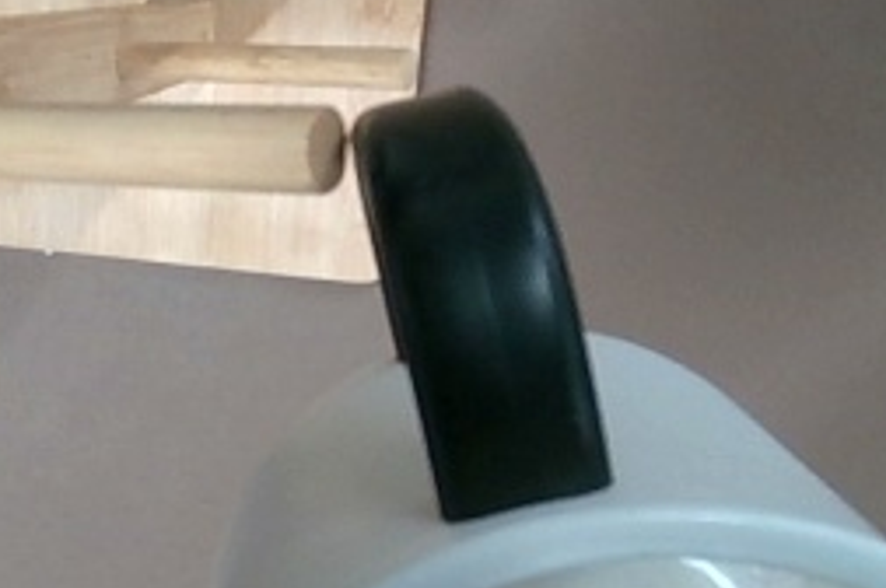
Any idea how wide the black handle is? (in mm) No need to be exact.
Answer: 16 millimeters
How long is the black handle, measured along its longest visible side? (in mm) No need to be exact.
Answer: 38 millimeters
